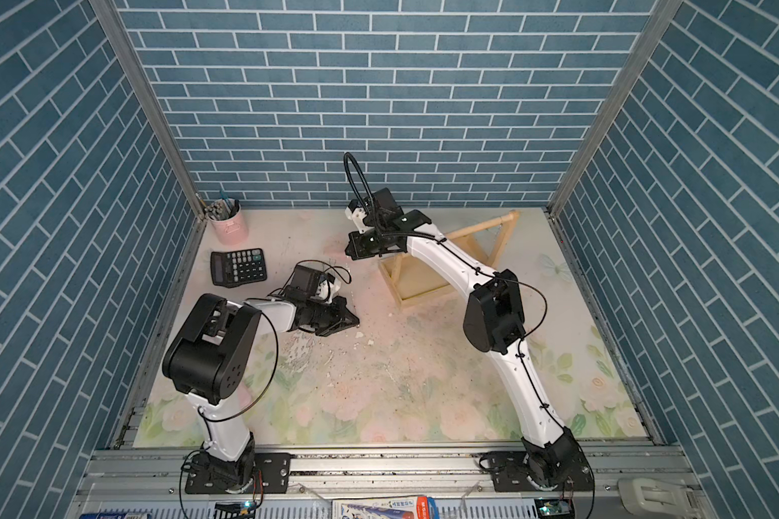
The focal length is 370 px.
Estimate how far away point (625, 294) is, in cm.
94.3
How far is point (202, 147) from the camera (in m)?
1.08
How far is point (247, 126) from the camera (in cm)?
103.2
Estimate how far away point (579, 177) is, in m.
1.15
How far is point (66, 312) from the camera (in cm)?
70.6
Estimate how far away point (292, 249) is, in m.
1.13
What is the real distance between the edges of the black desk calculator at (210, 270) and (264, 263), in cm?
14.7
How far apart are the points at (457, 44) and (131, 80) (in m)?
0.79
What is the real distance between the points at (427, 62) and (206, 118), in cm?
60.2
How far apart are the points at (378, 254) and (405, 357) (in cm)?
26.6
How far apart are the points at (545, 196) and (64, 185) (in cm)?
129.1
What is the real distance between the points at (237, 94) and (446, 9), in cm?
54.2
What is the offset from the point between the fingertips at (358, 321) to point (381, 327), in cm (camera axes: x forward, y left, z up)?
2.1, -5.9, -2.0
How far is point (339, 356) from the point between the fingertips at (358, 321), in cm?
9.6
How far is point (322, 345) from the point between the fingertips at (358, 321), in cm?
10.8
